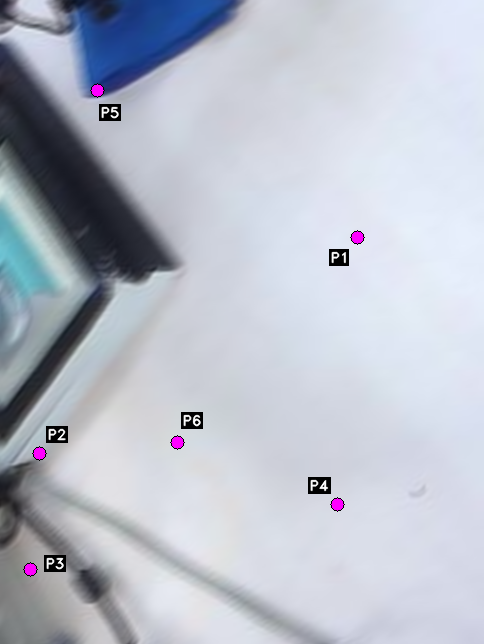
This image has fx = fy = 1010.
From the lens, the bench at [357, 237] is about 25 inches away.
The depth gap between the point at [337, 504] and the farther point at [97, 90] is 5 inches.
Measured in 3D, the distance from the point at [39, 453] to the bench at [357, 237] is 13 inches.
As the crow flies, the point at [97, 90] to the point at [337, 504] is 14 inches.
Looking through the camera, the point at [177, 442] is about 28 inches away.
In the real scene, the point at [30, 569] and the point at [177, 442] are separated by 7 inches, point to point.
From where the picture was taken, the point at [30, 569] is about 32 inches away.
